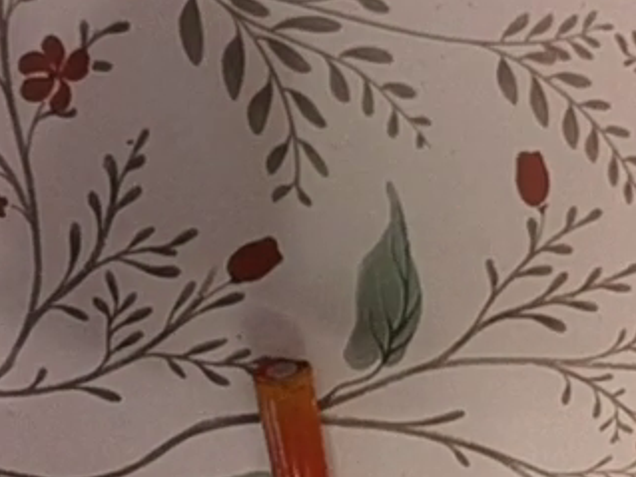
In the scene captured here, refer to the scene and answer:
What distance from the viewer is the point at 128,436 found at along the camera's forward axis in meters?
0.124

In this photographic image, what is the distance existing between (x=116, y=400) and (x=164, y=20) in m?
0.069

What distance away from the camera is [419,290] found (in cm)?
11.9

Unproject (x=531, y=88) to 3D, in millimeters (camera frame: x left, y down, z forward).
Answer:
(-37, -26, 111)

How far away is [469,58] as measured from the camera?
0.361ft

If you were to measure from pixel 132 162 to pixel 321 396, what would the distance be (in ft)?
0.176

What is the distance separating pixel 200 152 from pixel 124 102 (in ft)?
0.051

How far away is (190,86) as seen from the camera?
11.0 cm

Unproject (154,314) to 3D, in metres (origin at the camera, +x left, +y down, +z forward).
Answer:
(0.029, 0.014, 0.119)

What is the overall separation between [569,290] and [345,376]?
4.4 cm

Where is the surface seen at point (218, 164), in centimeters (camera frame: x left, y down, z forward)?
(1.7, -1.2, 11.3)

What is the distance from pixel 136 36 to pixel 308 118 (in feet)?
0.106

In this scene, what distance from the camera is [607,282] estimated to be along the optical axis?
0.391 ft

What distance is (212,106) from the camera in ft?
0.364

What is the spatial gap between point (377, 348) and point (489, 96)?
48mm

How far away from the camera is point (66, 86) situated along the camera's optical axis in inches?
4.31

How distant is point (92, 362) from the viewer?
120 mm

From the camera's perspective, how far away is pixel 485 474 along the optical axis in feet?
0.417
